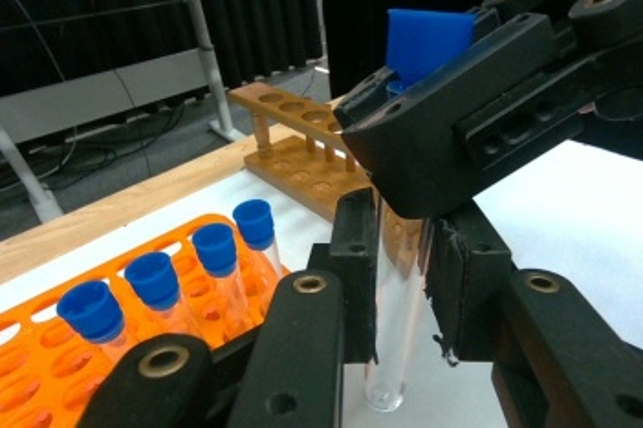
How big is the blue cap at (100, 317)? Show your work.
Actual span ~ 2.3 cm
Edges: (71, 288), (118, 335)
Span in the image = sqrt((118 - 71)**2 + (335 - 288)**2) = 66 px
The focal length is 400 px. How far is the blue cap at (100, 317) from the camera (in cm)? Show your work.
Depth = focal length * actual span / span in the image = 400 * 2.3 / 66 = 13.9 cm
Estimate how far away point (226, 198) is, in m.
0.382
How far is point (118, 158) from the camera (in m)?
1.715
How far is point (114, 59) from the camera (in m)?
1.715
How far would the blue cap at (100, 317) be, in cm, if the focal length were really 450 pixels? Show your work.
Depth = focal length * actual span / span in the image = 450 * 2.3 / 66 = 15.7 cm
